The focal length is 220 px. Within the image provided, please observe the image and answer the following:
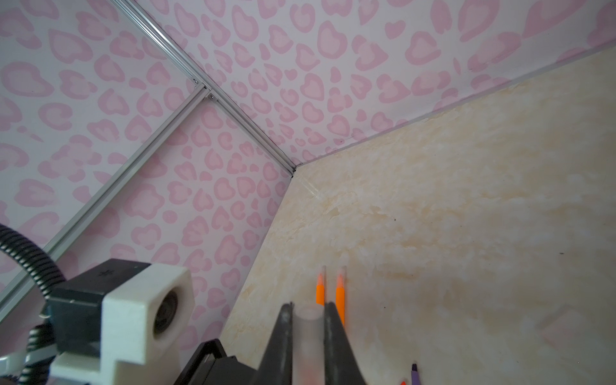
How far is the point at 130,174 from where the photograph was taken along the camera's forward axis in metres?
0.53

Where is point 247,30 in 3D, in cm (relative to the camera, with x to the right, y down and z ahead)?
(-14.5, -37.9, 53.7)

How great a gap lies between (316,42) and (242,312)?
643mm

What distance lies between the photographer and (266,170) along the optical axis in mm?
833

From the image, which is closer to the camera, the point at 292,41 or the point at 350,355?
the point at 350,355

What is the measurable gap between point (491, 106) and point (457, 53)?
0.386ft

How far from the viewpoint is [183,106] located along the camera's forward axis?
631 mm

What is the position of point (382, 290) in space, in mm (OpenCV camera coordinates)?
(121, 143, 340)

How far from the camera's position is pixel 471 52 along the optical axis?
41.0cm

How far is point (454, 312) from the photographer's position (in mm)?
266

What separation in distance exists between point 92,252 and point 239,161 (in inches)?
17.16

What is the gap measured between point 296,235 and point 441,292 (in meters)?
0.36

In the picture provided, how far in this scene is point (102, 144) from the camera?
527mm

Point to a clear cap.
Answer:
(308,321)

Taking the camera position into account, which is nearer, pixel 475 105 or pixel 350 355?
pixel 350 355

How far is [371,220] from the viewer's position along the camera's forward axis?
17.19 inches

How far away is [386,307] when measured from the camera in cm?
32.2

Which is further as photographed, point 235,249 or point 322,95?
point 235,249
